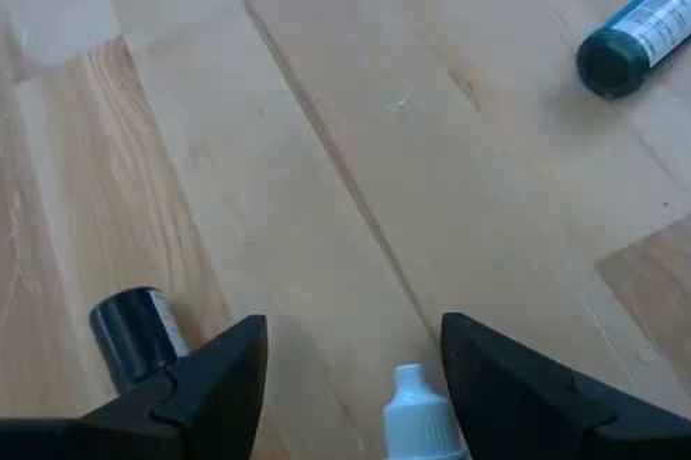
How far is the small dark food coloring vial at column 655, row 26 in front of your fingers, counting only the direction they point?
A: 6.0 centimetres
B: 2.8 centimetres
B
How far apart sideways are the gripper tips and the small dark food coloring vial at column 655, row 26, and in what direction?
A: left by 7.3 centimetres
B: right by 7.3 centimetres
B
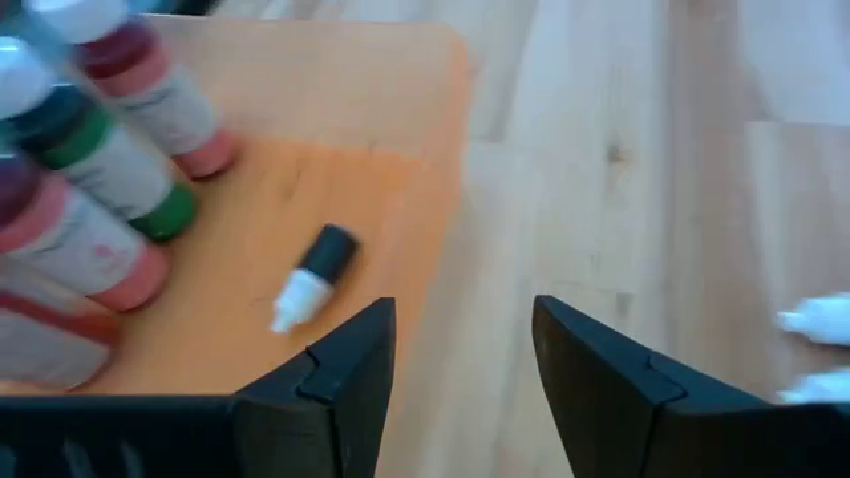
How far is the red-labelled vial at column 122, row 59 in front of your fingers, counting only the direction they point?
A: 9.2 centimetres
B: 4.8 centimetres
A
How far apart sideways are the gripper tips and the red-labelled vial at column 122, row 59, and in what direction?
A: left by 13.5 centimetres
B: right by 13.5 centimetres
A
